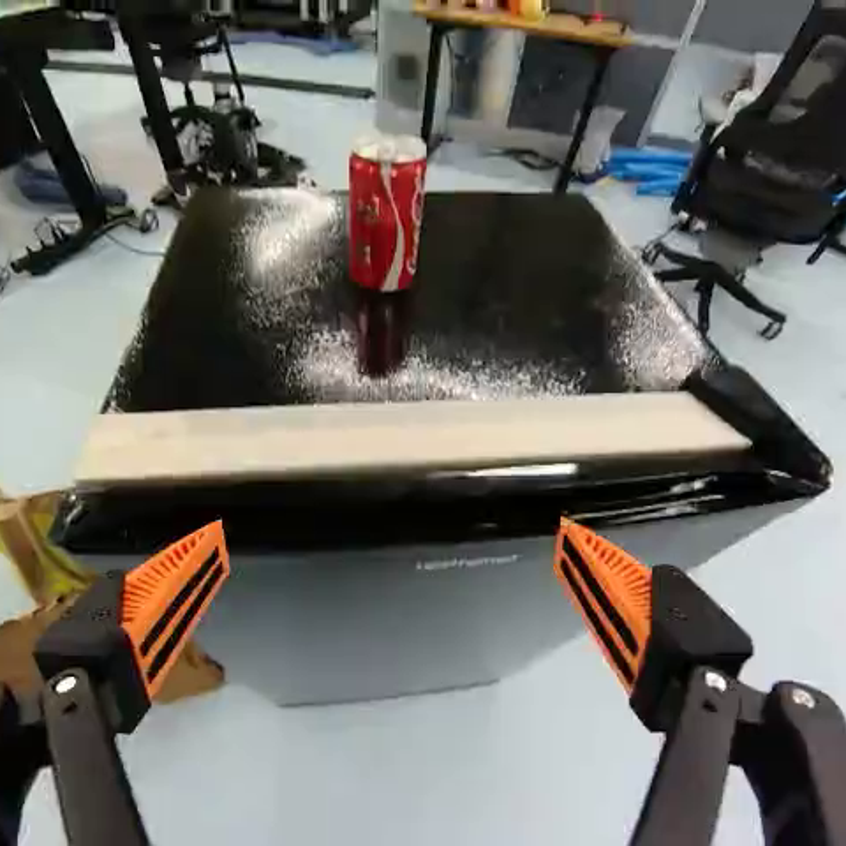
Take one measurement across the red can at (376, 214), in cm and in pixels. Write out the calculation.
Real span ≈ 5.4 cm
Opposite edges: (349, 214), (420, 214)
Span in pixels = 420 − 349 = 71 px
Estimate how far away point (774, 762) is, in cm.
9.8
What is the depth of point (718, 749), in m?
0.089
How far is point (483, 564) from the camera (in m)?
0.289
